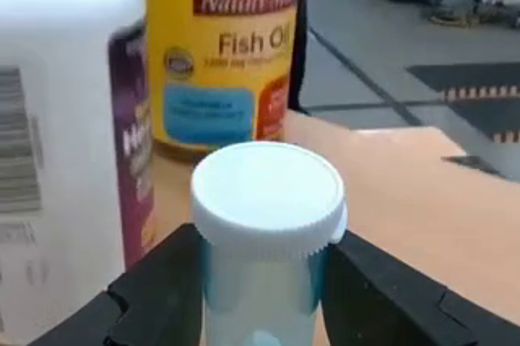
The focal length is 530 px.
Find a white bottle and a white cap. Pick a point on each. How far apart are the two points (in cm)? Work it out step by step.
White bottle: pixel (4, 2), depth ≈ 10.5 cm
White cap: pixel (268, 195), depth ≈ 9.5 cm
Difference across the image ≈ 6.4 cm
Depth difference = 10.5 − 9.5 = 1.0 cm
Straight-line distance = √(difference across the image² + depth difference²) = √(6.4² + 1.0²) = 6.5 cm
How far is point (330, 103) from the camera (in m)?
2.73
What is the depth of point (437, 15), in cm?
409.7
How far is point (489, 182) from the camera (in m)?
0.23
